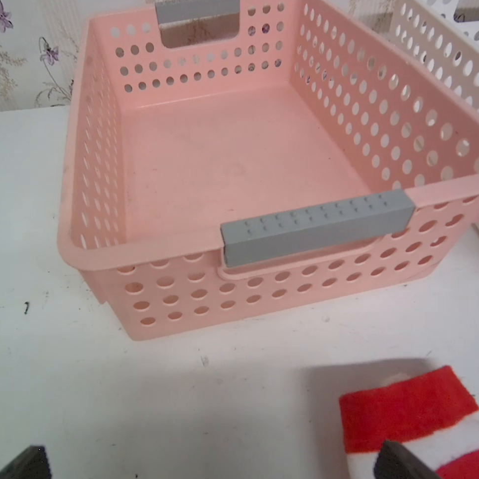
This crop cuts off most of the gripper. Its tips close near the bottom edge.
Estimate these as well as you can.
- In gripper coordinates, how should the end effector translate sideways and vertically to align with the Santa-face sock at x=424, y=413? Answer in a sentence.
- Go 9.2 centimetres to the right and 3.0 centimetres down.
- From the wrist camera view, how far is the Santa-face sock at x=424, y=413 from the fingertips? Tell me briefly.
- Roughly 10.6 centimetres.
